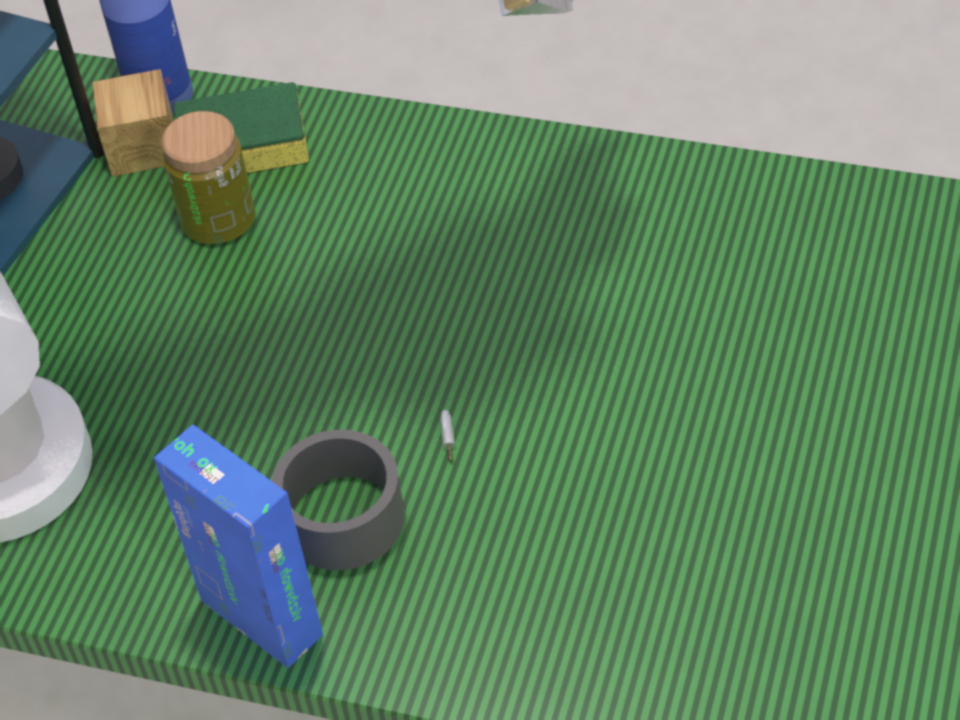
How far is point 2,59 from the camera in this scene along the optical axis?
1677mm

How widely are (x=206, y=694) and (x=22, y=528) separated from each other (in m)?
0.838

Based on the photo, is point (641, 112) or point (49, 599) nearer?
point (49, 599)

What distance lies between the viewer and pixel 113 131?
1752 mm

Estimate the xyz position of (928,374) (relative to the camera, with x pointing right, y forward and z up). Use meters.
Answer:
(0.342, 1.584, -0.011)

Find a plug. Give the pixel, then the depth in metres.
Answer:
(447, 433), 1.572 metres

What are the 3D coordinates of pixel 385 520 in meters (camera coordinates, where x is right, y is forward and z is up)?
(-0.068, 1.494, -0.115)

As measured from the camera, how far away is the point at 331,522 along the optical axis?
153.9 cm

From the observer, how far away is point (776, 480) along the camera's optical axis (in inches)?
60.31

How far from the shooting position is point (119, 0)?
173.4 centimetres

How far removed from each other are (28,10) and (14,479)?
5.680 ft

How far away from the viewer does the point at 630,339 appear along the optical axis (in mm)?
1629

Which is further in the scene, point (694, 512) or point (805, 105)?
point (805, 105)

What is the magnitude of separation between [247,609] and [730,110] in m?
1.606

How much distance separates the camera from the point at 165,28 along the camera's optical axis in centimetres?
177.1

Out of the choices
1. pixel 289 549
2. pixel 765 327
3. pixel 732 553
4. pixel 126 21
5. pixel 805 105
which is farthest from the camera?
pixel 805 105

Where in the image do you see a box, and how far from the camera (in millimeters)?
[240, 544], 1361 millimeters

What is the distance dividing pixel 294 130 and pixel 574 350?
0.326 meters

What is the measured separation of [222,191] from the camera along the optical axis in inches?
66.19
